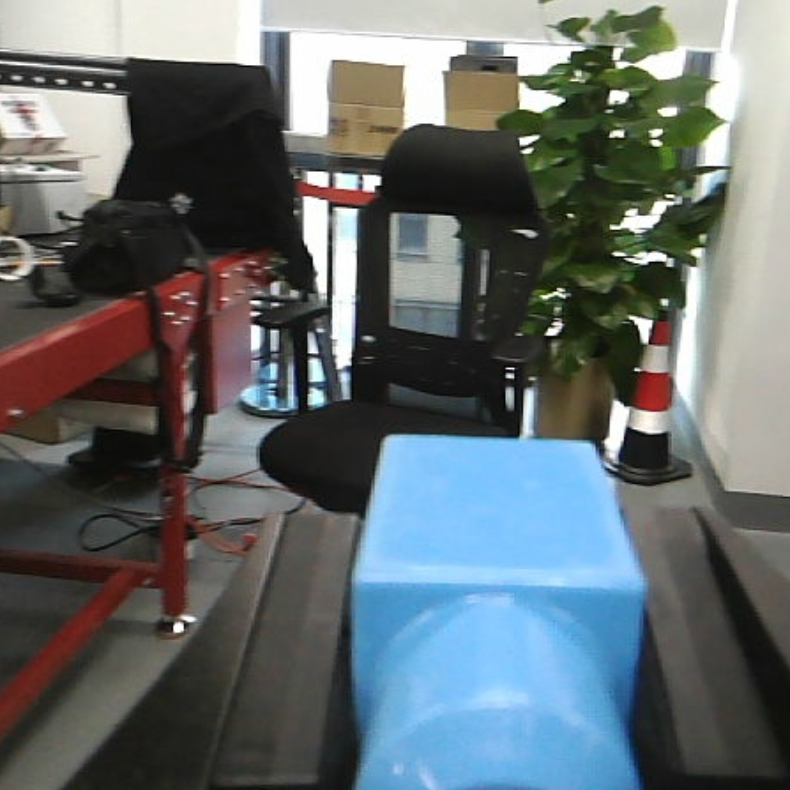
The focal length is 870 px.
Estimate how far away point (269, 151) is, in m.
1.962
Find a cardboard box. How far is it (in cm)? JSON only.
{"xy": [366, 91], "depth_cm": 275.1}
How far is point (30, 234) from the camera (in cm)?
208.4
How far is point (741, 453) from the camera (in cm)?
238.4
